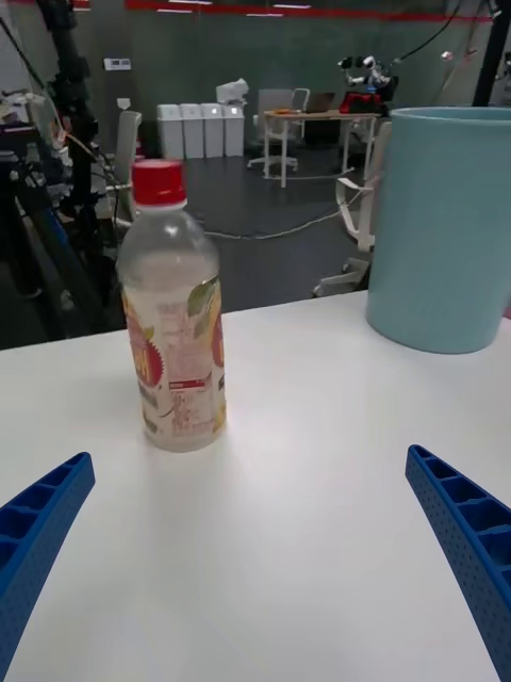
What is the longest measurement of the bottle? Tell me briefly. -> 20.5 cm.
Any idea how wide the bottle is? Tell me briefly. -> Probably around 6.5 cm.
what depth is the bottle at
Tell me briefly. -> Estimated at 26.7 cm.
